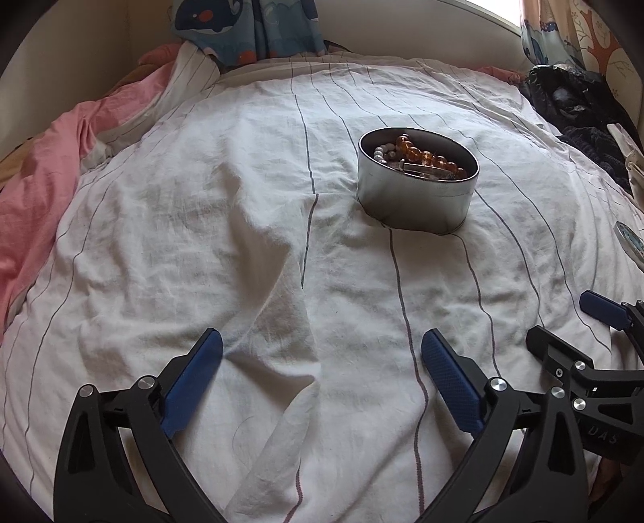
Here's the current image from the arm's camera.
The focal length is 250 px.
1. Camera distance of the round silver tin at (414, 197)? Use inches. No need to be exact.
Roughly 6 inches.
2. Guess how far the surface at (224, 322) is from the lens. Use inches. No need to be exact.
Roughly 4 inches.
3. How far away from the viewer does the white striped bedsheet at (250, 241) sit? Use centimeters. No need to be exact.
Roughly 13 centimeters.
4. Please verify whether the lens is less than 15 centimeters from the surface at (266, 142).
No.
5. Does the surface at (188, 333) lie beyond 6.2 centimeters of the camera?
Yes.
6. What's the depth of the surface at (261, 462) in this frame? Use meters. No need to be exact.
Roughly 0.07 meters.
